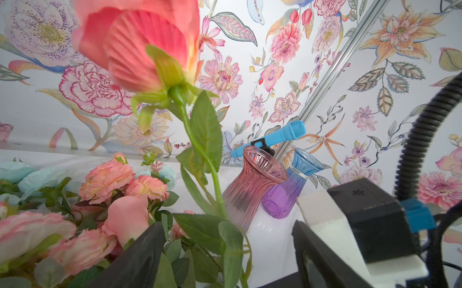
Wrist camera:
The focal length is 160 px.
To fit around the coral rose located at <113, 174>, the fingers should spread four centimetres.
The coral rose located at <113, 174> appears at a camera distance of twenty-five centimetres.
